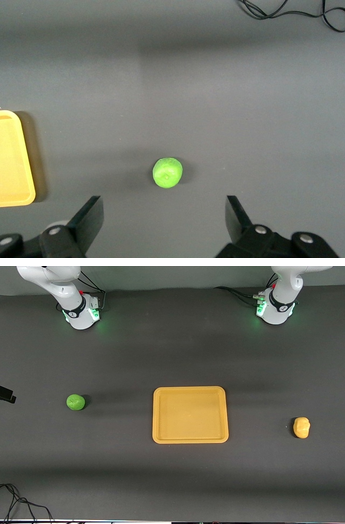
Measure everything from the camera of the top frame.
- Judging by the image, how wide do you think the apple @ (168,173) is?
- roughly 0.075 m
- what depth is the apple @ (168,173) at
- roughly 0.503 m
